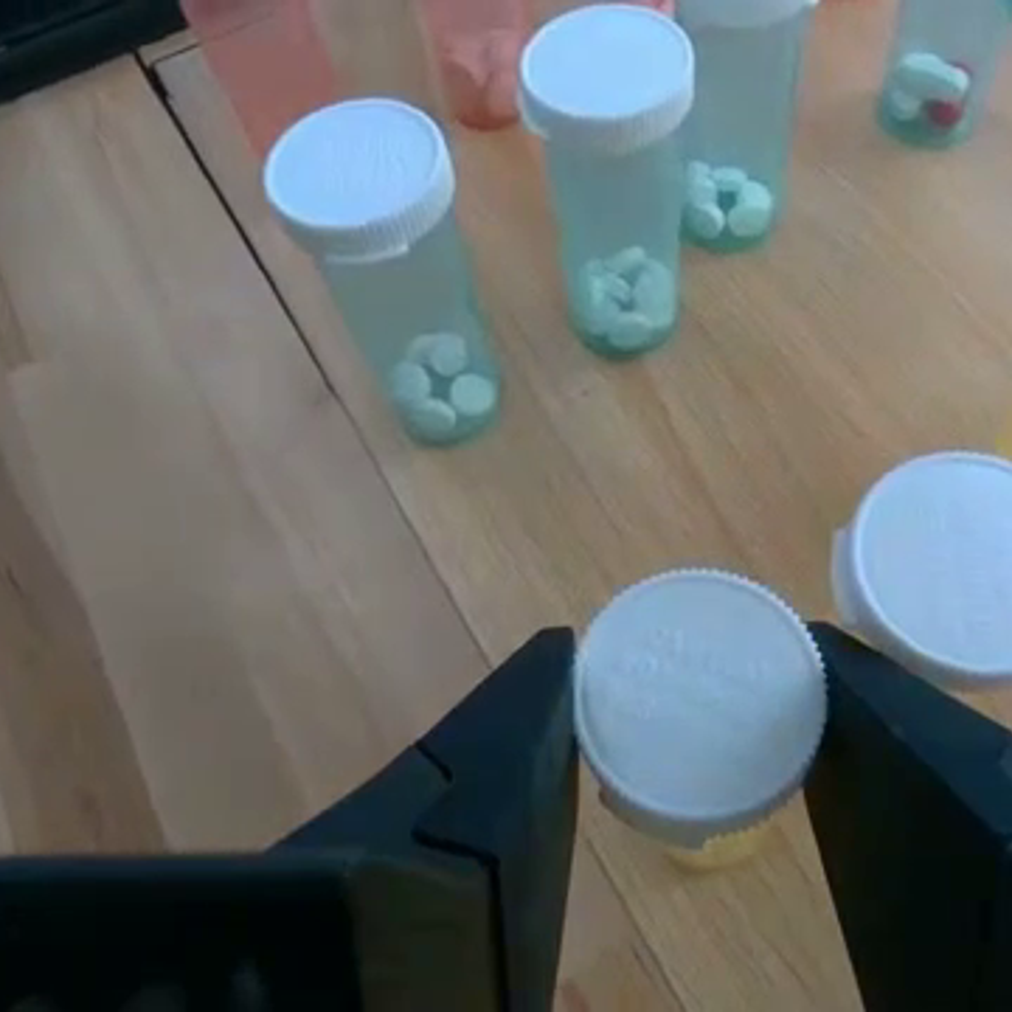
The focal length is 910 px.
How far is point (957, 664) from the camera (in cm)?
8.9
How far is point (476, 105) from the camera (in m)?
0.212
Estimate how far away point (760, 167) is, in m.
0.181
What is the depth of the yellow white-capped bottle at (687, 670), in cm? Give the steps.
True span ≈ 2.6 cm
Endpoints: (650, 580), (753, 826)
Span in pixels = √((753 − 650)² + (826 − 580)²) = 267 px
Depth = focal length × true span / span in pixels = 910 × 2.6 / 267 = 8.9 cm
